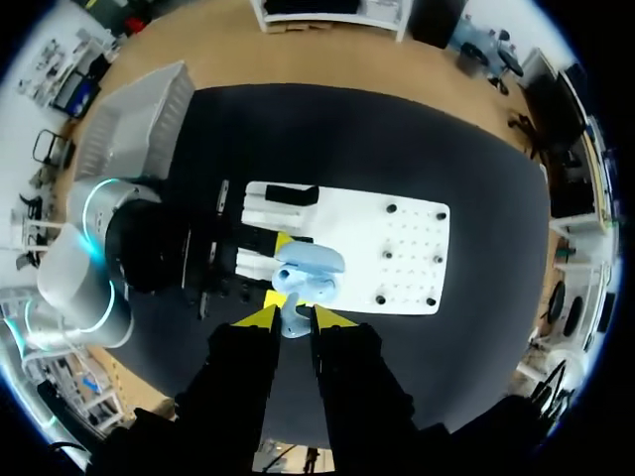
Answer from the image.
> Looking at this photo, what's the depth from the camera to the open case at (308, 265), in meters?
Approximately 0.144 meters.
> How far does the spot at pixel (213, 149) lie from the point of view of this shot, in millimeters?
Approximately 300 millimeters.
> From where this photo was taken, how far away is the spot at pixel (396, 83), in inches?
Approximately 40.8 inches.
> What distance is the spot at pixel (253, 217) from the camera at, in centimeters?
Approximately 27.9 centimeters.
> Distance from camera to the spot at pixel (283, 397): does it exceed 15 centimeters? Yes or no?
Yes.
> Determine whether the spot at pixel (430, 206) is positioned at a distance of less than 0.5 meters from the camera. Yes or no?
Yes.
